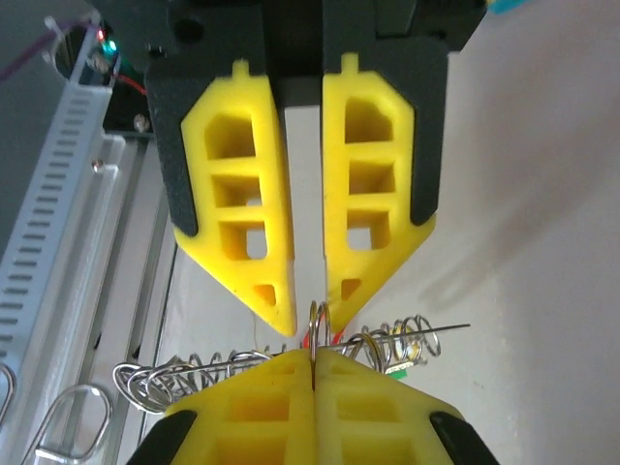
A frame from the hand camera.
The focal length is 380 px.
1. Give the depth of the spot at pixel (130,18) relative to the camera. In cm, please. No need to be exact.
8 cm from the camera.
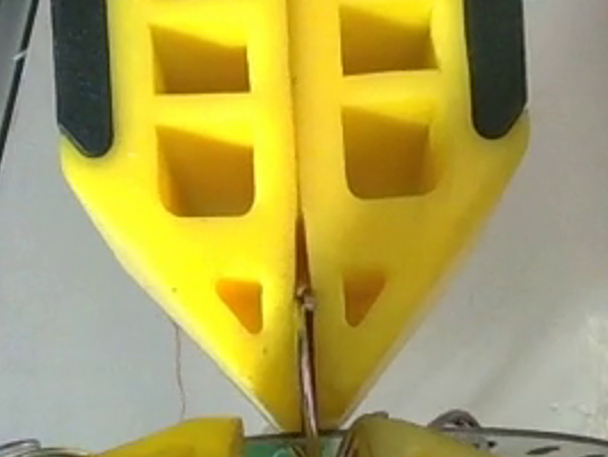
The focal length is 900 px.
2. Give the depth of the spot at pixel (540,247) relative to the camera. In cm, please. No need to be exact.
33 cm from the camera.
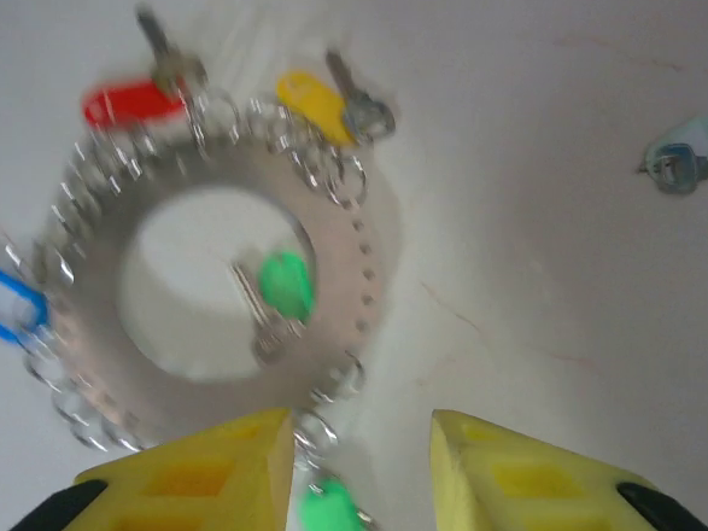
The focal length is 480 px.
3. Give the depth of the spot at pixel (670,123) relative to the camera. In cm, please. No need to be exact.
24 cm from the camera.
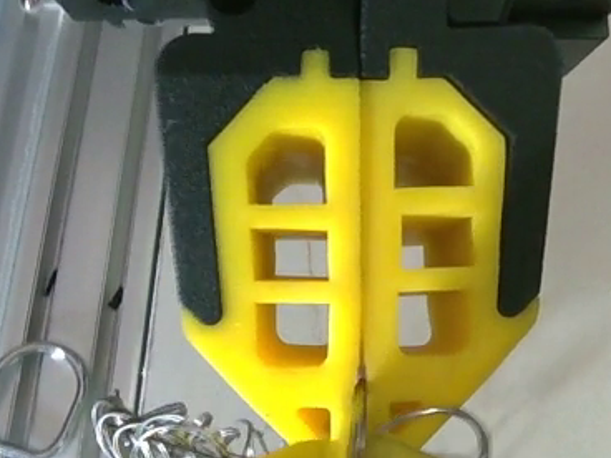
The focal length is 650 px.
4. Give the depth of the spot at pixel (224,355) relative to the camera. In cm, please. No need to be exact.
10 cm from the camera.
